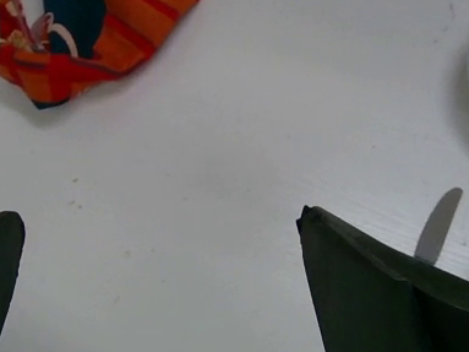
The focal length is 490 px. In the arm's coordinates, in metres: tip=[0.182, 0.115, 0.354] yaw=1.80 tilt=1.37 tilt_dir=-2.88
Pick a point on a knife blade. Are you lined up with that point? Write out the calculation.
Knife blade: pixel (436, 225)
Going straight down, the gripper lands at: (236, 349)
Offset right in the image: about 0.195 m
Offset up in the image: about 0.102 m
Image right, in the arm's axes = (cos(yaw), sin(yaw)) = (cos(1.80), sin(1.80)) = (-0.227, 0.974)
Image up, in the arm's axes = (-sin(yaw), cos(yaw)) = (-0.974, -0.227)
Move = offset right * image right + offset up * image up = 0.195 * (-0.227, 0.974) + 0.102 * (-0.974, -0.227) = (-0.144, 0.167) m
New position = tip + move = (0.182, 0.115) + (-0.144, 0.167) = (0.038, 0.282) m
Length of the move = sqrt((-0.144)^2 + 0.167^2) = 0.221 m
Lined up (within 0.02 m)? 0.221 >= 0.02, so no
